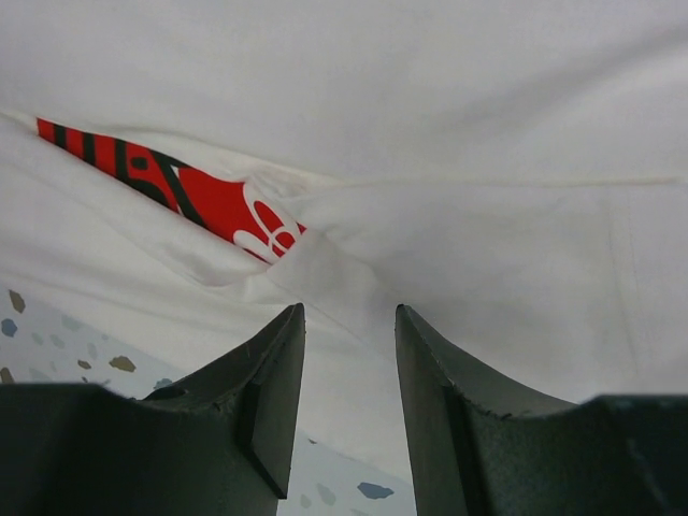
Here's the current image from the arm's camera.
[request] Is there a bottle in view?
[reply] No, there isn't.
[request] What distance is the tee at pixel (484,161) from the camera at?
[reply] approx. 16.4 cm
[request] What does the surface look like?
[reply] It is a pale grey surface with scattered brown and blue-grey speckles.
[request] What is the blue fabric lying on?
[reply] The fabric is white, not blue, and it lies on a speckled surface.
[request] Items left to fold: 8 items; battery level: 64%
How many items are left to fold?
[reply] There are 8 items left to fold.
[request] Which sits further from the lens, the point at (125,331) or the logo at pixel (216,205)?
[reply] the point at (125,331)
